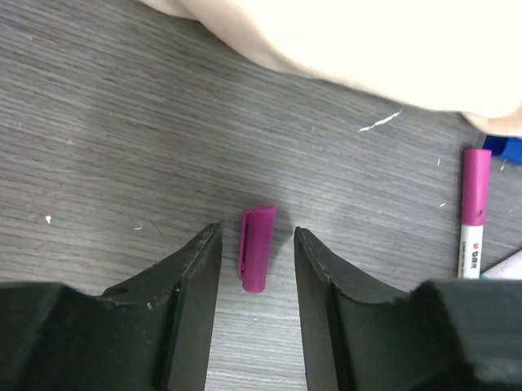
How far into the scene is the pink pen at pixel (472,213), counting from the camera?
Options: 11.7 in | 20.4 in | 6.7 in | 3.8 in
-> 6.7 in
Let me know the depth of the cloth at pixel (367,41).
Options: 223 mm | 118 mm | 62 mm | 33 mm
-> 118 mm
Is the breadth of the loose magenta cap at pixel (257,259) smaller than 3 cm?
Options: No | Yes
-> Yes
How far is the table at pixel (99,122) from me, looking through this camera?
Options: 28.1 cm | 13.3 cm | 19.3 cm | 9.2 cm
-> 13.3 cm
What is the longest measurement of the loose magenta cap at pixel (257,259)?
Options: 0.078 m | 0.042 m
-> 0.042 m
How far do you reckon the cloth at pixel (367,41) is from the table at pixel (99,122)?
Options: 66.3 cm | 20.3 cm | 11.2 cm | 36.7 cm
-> 11.2 cm
